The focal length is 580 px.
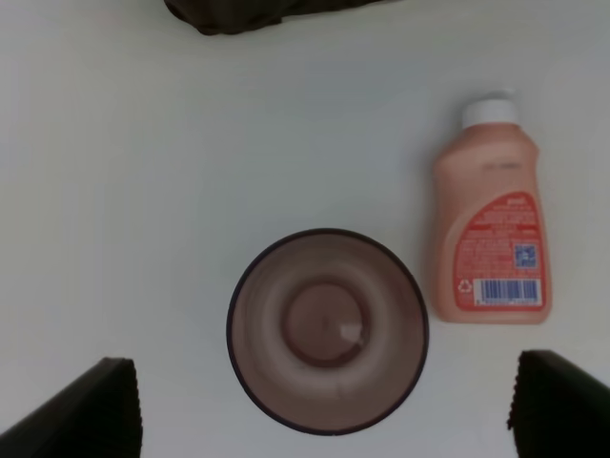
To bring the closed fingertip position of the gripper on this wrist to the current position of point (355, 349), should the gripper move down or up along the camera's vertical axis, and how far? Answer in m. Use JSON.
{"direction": "down", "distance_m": 0.029}

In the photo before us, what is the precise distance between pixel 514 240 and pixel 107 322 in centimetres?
20.2

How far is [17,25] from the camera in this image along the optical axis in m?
0.312

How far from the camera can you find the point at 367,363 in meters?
0.289

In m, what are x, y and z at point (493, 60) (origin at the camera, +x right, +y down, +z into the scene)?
(0.097, -0.091, 0.309)

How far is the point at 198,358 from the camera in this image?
0.290 m

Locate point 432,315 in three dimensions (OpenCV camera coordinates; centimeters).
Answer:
(6.2, 4.1, 29.1)

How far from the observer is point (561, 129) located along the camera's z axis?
0.303 m

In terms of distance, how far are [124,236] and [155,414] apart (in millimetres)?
91

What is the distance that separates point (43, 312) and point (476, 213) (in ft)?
0.716

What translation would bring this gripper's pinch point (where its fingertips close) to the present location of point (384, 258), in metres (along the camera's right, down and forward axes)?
(0.022, -0.021, 0.076)

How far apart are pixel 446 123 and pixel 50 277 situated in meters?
0.219

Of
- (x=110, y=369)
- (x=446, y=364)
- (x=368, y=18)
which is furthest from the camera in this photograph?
(x=368, y=18)

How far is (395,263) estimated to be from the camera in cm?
19.8

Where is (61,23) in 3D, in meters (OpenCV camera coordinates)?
(-0.133, -0.112, 0.312)

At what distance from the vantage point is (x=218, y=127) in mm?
306

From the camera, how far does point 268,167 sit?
30.4 cm

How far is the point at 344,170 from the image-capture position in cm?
30.3

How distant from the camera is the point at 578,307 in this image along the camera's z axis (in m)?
0.291

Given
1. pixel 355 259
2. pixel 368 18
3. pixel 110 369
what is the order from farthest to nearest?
pixel 368 18
pixel 355 259
pixel 110 369

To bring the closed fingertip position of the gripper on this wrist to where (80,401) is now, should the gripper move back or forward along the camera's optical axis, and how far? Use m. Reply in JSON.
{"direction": "back", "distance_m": 0.024}

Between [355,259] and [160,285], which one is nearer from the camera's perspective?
[355,259]

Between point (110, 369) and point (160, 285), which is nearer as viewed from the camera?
point (110, 369)

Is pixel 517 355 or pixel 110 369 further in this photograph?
pixel 517 355

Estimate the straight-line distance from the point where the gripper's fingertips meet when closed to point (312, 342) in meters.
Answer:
0.172

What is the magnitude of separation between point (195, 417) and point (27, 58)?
8.16 inches
